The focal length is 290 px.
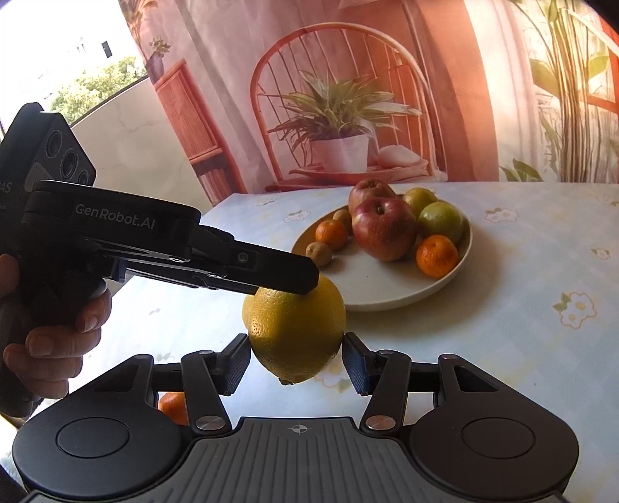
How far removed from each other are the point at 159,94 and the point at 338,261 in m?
0.790

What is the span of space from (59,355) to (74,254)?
0.054 metres

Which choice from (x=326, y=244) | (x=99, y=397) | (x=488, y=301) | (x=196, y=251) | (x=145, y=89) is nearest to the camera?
(x=99, y=397)

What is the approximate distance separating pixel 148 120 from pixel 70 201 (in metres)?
1.062

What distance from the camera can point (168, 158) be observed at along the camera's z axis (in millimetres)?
969

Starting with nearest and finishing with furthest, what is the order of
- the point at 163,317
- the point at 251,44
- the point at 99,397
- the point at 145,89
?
the point at 99,397 < the point at 163,317 < the point at 251,44 < the point at 145,89

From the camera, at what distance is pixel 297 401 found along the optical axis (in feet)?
0.668

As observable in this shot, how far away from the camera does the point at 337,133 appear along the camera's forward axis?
55.3 cm

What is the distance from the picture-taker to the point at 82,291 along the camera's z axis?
123 mm

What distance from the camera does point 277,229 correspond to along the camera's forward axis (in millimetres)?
448

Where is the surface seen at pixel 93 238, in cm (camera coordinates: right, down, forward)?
(-7.4, -1.1, 8.6)

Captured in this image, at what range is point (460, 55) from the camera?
325 millimetres

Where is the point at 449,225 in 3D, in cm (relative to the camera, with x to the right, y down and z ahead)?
(14.4, -4.2, 24.4)

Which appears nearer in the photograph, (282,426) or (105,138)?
(282,426)

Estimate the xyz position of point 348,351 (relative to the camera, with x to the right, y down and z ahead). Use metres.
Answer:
(0.022, 0.035, 0.121)

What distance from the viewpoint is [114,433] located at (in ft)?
0.153

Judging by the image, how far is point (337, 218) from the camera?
13.72 inches

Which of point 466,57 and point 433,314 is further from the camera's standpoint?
point 466,57

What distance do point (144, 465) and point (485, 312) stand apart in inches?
9.45

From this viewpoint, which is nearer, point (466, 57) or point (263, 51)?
point (466, 57)

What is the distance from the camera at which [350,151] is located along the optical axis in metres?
0.565

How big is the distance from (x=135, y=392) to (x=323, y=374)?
0.171 meters

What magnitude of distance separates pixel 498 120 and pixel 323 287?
19.65 inches
